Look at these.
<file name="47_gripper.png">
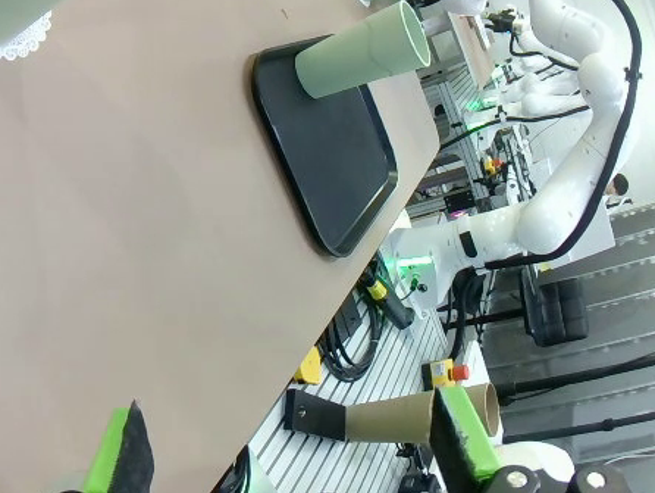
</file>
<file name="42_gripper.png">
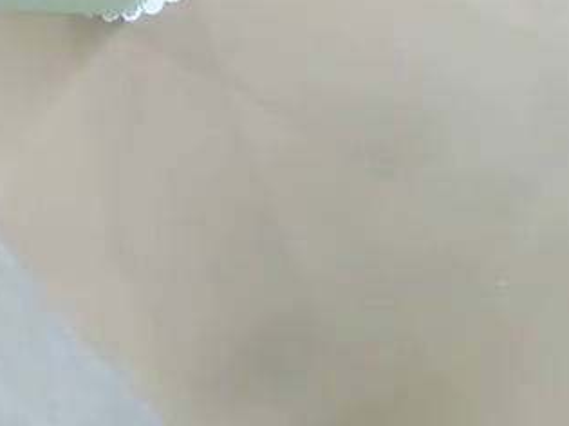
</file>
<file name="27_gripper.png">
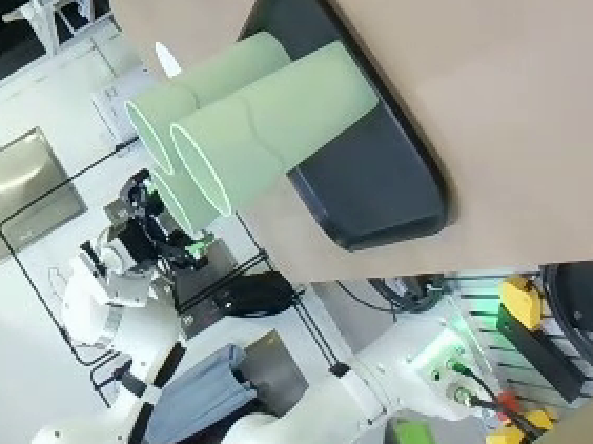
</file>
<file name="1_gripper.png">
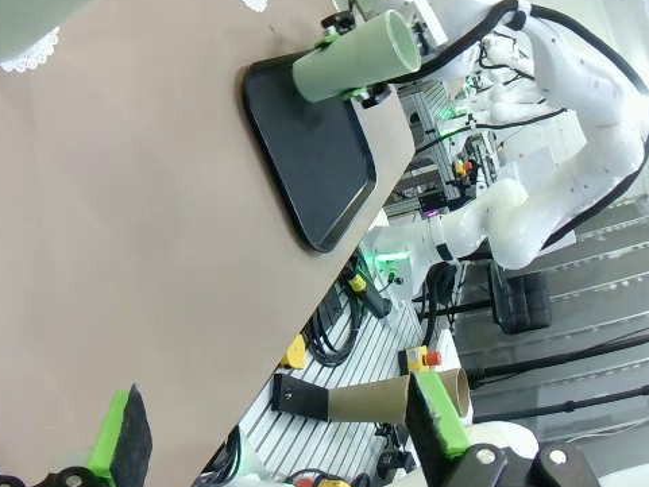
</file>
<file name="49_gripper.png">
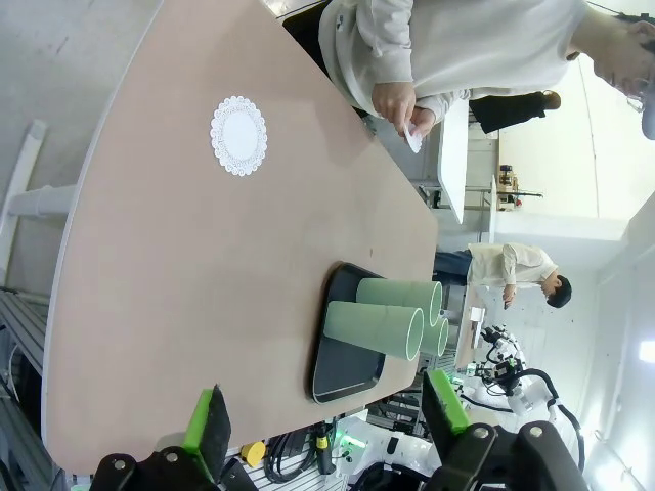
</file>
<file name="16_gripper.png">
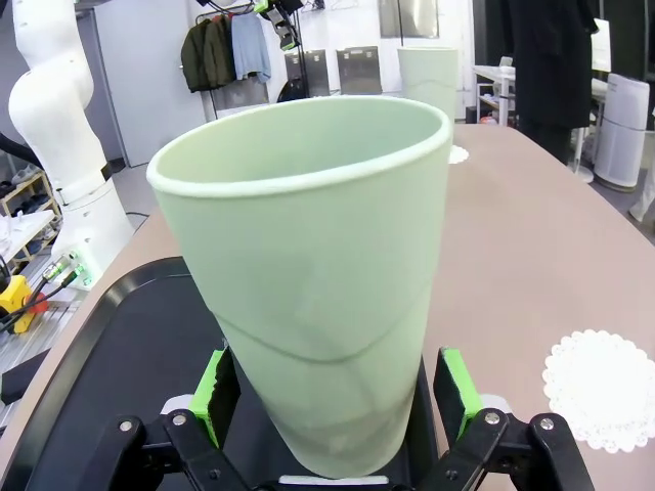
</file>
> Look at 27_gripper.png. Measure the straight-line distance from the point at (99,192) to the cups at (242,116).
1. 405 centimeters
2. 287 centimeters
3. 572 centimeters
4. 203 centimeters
1
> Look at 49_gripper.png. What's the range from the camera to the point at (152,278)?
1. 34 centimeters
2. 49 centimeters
1
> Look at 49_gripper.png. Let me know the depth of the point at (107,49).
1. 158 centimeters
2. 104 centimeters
2
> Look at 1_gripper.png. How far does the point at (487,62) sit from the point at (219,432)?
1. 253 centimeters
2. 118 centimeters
1
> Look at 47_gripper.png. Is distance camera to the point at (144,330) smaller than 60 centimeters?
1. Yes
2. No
1
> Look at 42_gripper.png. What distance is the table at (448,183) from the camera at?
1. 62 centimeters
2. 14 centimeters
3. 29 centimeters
3
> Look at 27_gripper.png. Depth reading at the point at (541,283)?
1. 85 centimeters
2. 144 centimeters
1
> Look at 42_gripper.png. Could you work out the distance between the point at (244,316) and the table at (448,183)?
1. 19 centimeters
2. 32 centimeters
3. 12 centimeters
3
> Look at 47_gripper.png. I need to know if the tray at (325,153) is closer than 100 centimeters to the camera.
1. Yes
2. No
1
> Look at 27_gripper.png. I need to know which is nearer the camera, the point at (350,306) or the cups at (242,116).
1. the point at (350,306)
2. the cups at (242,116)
2
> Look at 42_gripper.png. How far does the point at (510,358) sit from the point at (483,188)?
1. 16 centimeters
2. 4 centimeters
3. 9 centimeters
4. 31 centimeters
3
